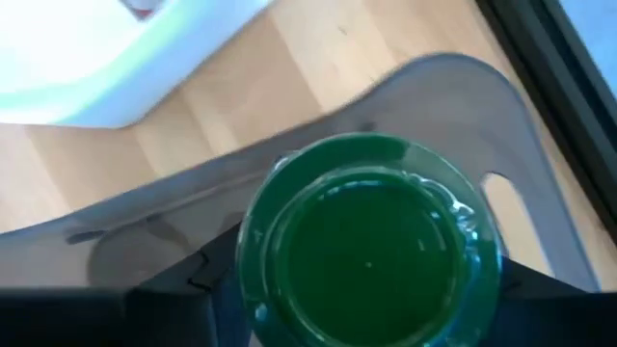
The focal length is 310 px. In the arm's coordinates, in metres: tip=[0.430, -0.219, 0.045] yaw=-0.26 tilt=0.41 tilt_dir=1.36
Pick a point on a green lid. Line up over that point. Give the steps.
Green lid: at (371, 240)
Where the gripper would land: (337, 224)
Gap right in the picture ≈ 0.002 m
Gap up in the picture ≈ 0.003 m
Picture right, in the arm's axes = (cos(yaw), sin(yaw)) = (cos(-0.26), sin(-0.26)) = (0.966, -0.257)
Picture up, in the arm's axes = (-sin(yaw), cos(yaw)) = (0.257, 0.966)
Move = gap right × picture right + gap up × picture up = 0.002 × (0.966, -0.257) + 0.003 × (0.257, 0.966) = (0.003, 0.002) m
New position = tip + move = (0.430, -0.219) + (0.003, 0.002) = (0.433, -0.217) m
Length of the move = √(0.003² + 0.002²) = 0.004 m
Lined up to begin with (within 0.02 m)? 0.004 < 0.02, so yes
